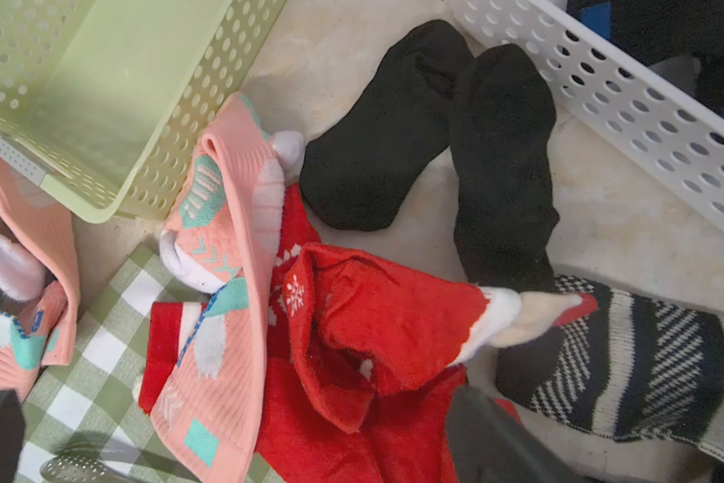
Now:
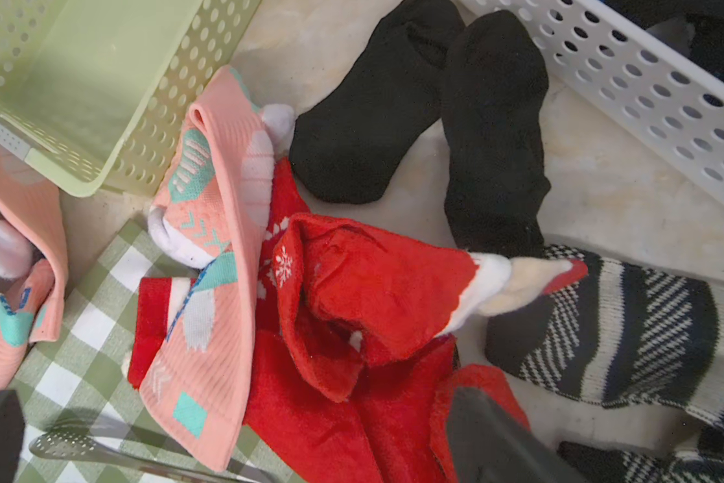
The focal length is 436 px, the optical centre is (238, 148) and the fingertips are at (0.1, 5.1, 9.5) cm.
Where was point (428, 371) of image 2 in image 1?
[439, 402]
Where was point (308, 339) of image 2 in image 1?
[319, 368]
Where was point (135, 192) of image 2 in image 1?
[147, 216]
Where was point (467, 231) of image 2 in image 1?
[477, 263]
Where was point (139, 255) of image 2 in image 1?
[150, 279]
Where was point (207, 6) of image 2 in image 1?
[219, 36]
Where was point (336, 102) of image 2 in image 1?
[346, 130]
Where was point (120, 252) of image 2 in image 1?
[132, 275]
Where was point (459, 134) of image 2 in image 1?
[468, 164]
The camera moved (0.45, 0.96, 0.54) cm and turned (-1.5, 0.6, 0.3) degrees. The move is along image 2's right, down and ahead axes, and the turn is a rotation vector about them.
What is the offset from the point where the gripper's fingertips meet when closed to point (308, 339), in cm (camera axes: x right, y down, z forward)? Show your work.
Same point in image 1: (319, 368)
Lens distortion: small, but non-square pixels can throw off triangulation
Estimated depth ~ 22.9 cm
Right of the camera ~ 3.7 cm
Down from the camera ~ 9.3 cm
Offset = (right, down, depth) - fingertips = (3.7, 9.3, 22.9) - (0.1, 5.1, 9.5) = (3.6, 4.2, 13.4) cm
If I closed now, would that point be between the fingertips? no
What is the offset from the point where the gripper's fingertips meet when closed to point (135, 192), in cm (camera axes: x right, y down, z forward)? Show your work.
Same point in image 1: (147, 216)
Lens distortion: small, but non-square pixels can throw off triangulation
Estimated depth ~ 31.5 cm
Right of the camera ~ -7.4 cm
Down from the camera ~ 2.9 cm
Offset = (right, down, depth) - fingertips = (-7.4, 2.9, 31.5) - (0.1, 5.1, 9.5) = (-7.5, -2.2, 22.0) cm
If I closed now, would that point be between the fingertips? no
